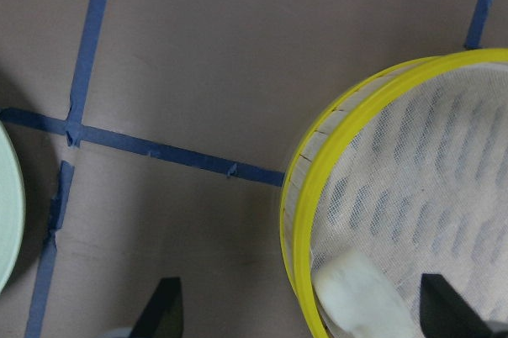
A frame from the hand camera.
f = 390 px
(1) Exercise: find the lateral displacement from the fingertips to the pale green plate seen at 10,191. [m] Leave out the unit. Count right as positive.
Solution: -0.166
(2) Is the pale green plate seen at 10,191 higher or lower than the gripper's aim point in the wrist camera, and by what distance (m)? Leave out the unit. Use signs: + is up.
Solution: +0.023
(3) the depth at the pale green plate seen at 10,191 (m)? Leave out the unit.
Solution: 0.232
